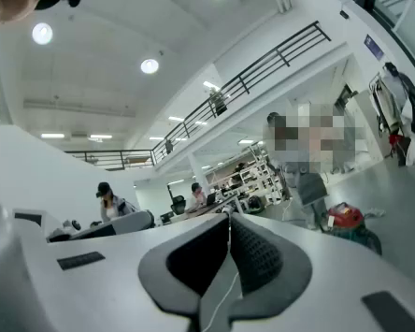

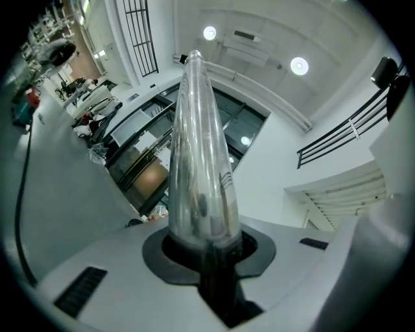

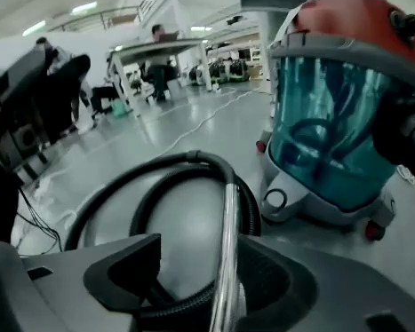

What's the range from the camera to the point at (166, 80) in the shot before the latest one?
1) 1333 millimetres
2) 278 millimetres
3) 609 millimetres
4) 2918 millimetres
4) 2918 millimetres
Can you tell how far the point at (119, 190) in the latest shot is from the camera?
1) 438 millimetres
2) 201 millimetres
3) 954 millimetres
1) 438 millimetres
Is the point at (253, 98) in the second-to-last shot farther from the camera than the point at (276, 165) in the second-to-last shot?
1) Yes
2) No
1) Yes
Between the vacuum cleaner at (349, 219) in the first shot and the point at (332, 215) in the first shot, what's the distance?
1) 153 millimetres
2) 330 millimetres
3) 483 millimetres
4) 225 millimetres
1) 153 millimetres
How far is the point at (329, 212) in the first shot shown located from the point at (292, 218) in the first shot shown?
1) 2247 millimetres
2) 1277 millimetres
2) 1277 millimetres
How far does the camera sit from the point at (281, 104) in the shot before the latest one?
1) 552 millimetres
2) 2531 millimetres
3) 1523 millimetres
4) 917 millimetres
2) 2531 millimetres
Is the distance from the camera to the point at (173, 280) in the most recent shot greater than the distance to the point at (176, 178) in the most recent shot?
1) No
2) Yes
1) No
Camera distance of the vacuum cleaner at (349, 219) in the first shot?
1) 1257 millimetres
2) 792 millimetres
2) 792 millimetres
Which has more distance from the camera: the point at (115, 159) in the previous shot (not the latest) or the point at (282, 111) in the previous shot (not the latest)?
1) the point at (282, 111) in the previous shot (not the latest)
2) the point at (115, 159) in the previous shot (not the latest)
1) the point at (282, 111) in the previous shot (not the latest)
